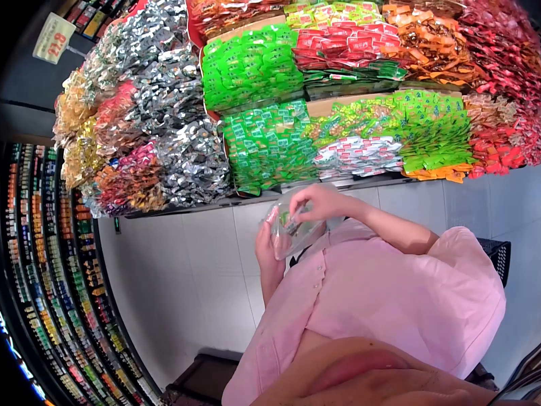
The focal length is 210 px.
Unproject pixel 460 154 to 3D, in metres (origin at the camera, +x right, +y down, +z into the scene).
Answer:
(0.656, -0.180, 0.483)

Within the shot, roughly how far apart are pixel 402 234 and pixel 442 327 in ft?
0.957

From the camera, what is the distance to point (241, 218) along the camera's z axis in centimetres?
194.4

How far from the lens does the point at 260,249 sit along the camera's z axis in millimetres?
455

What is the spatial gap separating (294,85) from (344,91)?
179 millimetres

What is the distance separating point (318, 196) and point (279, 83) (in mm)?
335

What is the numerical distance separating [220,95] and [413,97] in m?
0.618

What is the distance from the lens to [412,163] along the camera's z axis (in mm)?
556

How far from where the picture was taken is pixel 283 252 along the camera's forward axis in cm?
47.4

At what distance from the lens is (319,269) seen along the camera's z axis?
14.95 inches

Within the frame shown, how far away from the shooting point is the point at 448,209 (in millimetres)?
1392

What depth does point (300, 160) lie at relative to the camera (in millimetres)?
657

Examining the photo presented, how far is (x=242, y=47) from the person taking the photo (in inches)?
18.35

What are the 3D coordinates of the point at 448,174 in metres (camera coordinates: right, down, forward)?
(0.640, -0.109, 0.544)

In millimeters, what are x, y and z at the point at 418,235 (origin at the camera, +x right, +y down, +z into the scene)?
(312, 68, 358)

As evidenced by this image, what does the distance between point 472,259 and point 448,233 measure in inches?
5.40

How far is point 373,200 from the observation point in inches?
63.44

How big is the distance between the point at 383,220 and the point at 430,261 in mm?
211
